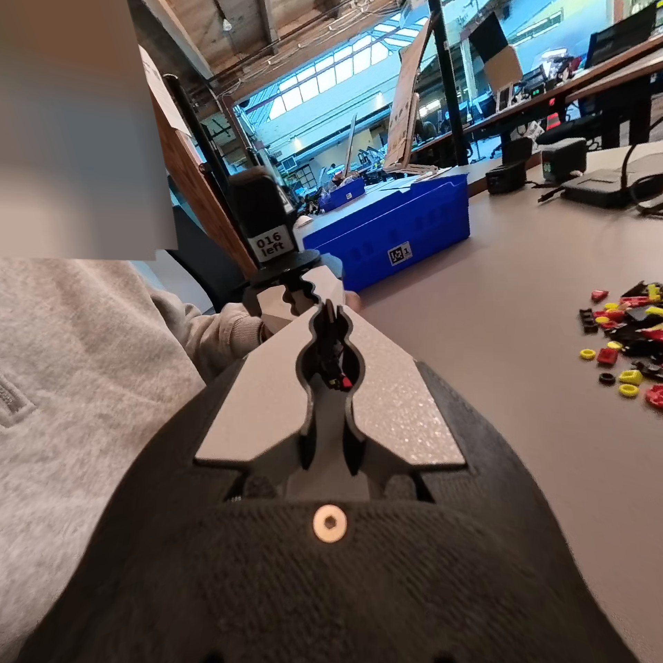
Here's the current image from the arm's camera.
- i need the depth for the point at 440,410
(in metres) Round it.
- 0.08 m.
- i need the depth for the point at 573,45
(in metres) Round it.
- 4.41 m.
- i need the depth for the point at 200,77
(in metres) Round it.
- 4.77 m.
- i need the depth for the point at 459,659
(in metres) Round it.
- 0.04 m.
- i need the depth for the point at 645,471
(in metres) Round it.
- 0.14 m.
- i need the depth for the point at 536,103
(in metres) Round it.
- 1.91 m.
